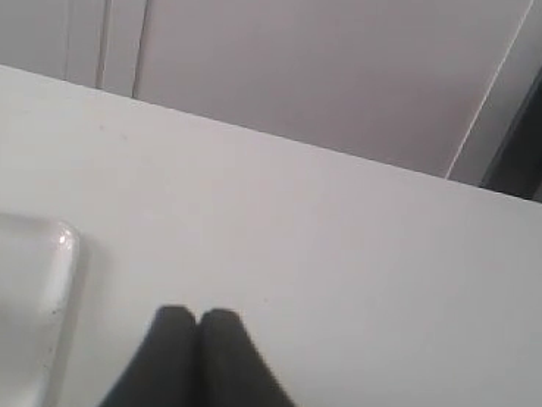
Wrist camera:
<question>Camera-to-spot at (250, 365) range? Tell me briefly.</question>
<answer>That's 9.7 cm.</answer>
<question>Camera-to-spot at (516, 49) range? Tell me briefly.</question>
<answer>That's 108.7 cm.</answer>
<question>Camera-to-spot at (254, 316) range? Tell me briefly.</question>
<answer>That's 52.8 cm.</answer>
